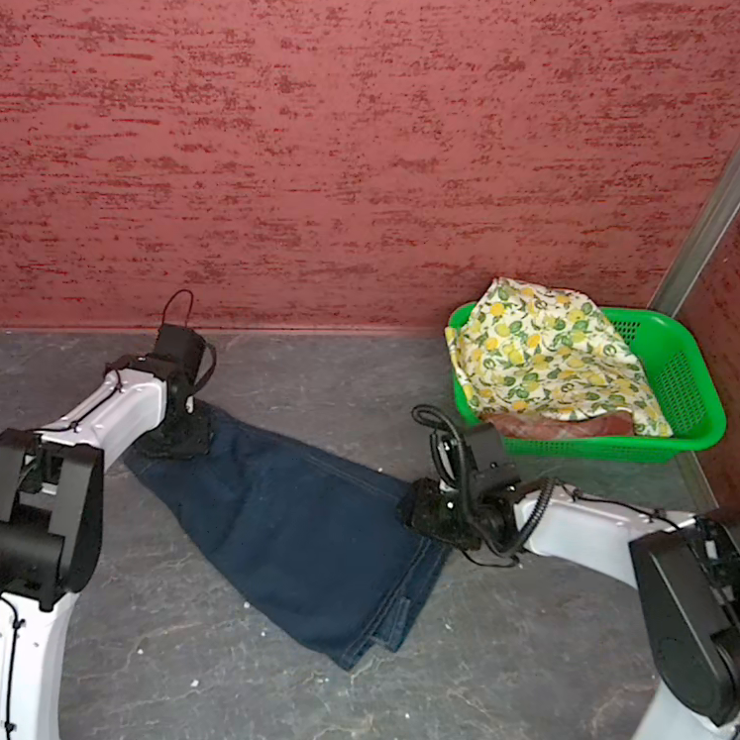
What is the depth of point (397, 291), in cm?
119.9
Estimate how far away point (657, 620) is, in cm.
53.0
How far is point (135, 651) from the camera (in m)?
0.886
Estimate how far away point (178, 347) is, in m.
0.875
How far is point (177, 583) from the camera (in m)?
0.942
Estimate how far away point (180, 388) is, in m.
0.819
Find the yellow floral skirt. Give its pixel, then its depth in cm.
(530, 352), 114.8 cm
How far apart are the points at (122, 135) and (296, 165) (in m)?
0.244
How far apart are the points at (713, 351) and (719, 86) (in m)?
0.386
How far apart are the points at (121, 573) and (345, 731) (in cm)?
34.8
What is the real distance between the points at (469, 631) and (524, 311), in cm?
50.5
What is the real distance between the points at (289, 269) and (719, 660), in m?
0.829
